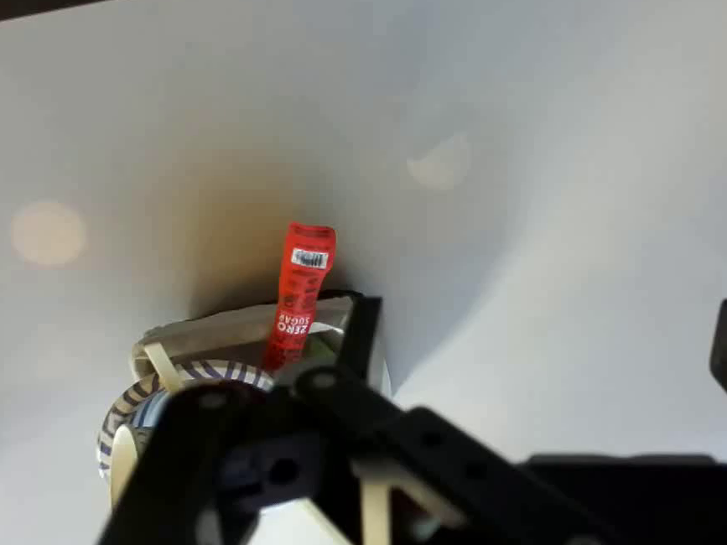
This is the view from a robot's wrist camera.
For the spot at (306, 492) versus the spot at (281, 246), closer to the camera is the spot at (306, 492).
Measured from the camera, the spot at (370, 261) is 52 centimetres away.
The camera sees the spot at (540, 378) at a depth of 55 centimetres.
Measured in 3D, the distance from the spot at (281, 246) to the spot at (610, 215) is 27 centimetres.
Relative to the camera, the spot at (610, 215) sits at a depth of 49 centimetres.
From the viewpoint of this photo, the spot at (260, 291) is 54 centimetres away.
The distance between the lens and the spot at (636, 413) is 55 centimetres.
